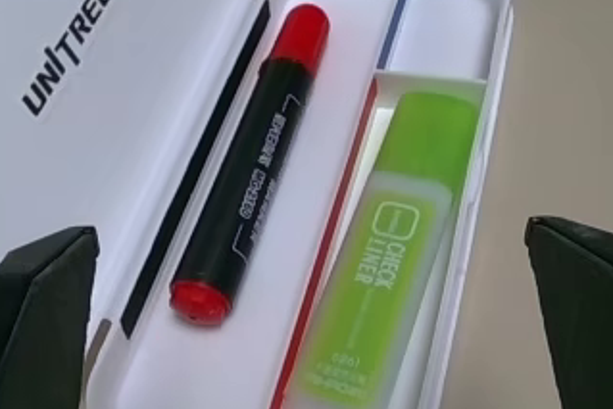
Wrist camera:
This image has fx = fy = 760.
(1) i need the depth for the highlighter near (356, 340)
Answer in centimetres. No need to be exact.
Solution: I'd say 20 centimetres.
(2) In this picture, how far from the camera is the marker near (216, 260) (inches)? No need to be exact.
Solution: 8 inches, roughly.
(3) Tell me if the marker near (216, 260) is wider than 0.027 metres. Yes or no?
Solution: no
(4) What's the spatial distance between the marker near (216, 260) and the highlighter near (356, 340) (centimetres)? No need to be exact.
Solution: approx 5 centimetres
